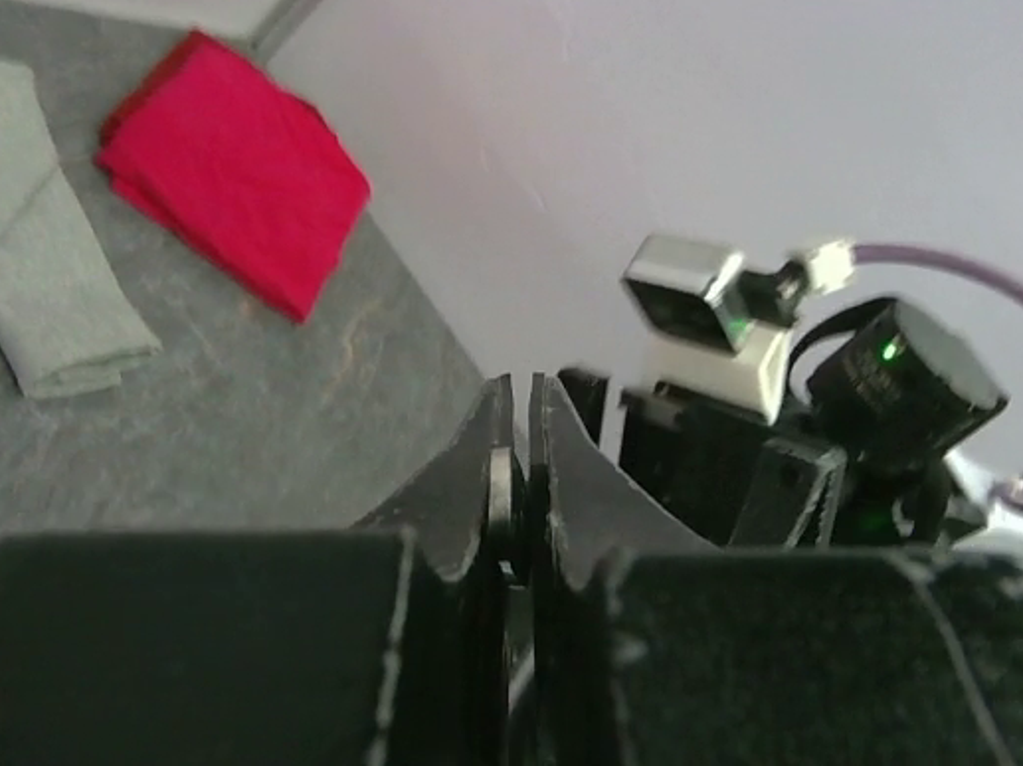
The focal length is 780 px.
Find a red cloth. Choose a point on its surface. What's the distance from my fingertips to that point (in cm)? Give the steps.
Where the fingertips would meet: pixel (522, 391), depth ~ 14.9 cm
Red cloth: pixel (214, 151), depth ~ 70.4 cm
Forward = object depth - fingertip depth = 70.4 - 14.9 = 55.5 cm
Right of the fingertips ~ -28.7 cm
Down from the fingertips ~ -14.9 cm
Total distance = sqrt(forward**2 + right**2 + down**2) = sqrt(55.5**2 + (-28.7)**2 + (-14.9)**2) = 64.2 cm
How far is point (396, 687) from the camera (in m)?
0.035
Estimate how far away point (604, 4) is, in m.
0.820
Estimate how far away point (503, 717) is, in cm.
7.1
